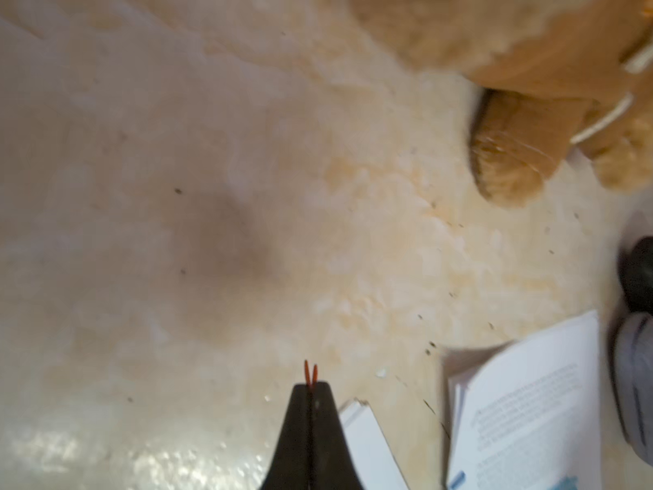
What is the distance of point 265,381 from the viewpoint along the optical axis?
133mm

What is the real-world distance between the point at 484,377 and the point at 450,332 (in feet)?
0.162

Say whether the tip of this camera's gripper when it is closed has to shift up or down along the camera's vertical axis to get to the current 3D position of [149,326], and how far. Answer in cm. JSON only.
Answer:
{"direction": "up", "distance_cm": 1.8}

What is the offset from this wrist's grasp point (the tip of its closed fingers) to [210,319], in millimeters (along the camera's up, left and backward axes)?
(19, 46, -24)

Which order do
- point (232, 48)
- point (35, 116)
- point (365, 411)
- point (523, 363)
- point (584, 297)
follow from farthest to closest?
point (584, 297) → point (523, 363) → point (365, 411) → point (232, 48) → point (35, 116)

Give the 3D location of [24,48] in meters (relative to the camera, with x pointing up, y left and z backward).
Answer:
(0.064, 0.106, -0.089)

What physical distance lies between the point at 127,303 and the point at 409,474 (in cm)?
18.8

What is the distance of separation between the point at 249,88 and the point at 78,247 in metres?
0.094

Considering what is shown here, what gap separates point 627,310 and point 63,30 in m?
0.493

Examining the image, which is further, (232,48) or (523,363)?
(523,363)

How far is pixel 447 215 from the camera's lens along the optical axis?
7.33 inches

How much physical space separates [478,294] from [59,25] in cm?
25.5

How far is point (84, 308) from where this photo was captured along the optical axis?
0.099 meters

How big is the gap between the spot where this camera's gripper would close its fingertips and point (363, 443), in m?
0.089

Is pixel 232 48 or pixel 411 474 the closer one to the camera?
pixel 232 48

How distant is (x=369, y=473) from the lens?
0.535 feet

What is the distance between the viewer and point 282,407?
0.450ft

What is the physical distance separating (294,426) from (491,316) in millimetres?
188

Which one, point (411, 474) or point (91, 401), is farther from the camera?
point (411, 474)

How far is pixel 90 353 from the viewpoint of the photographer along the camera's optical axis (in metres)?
0.100

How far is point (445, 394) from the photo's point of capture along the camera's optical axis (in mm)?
191

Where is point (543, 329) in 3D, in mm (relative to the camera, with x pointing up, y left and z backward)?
(-66, -181, -243)

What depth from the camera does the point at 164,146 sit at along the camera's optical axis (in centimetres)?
10.9

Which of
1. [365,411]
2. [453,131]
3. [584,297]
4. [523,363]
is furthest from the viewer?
[584,297]

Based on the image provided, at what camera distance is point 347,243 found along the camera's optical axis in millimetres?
151

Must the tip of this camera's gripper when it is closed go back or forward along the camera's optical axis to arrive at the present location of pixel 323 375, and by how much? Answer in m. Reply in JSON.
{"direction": "forward", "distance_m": 0.052}

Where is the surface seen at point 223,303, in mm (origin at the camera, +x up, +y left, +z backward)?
(-25, 47, -122)
